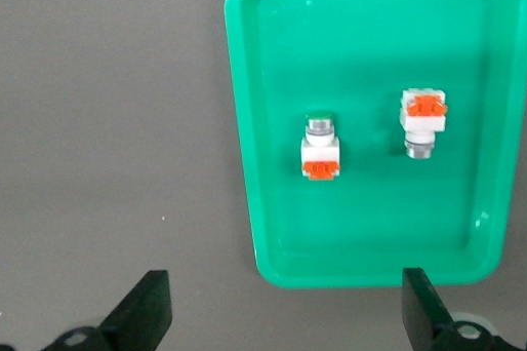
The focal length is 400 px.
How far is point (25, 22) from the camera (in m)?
0.371
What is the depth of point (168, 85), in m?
0.391
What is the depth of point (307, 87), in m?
0.387
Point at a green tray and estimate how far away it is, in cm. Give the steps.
Position in the image: (333, 37)
Edge pixels: (239, 128), (521, 116)
Span in the image = sqrt((521 - 239)^2 + (128 - 116)^2) = 282 px
True span: about 26.1 cm
Depth = focal length * true span / span in the image = 400 * 26.1 / 282 = 37.0 cm
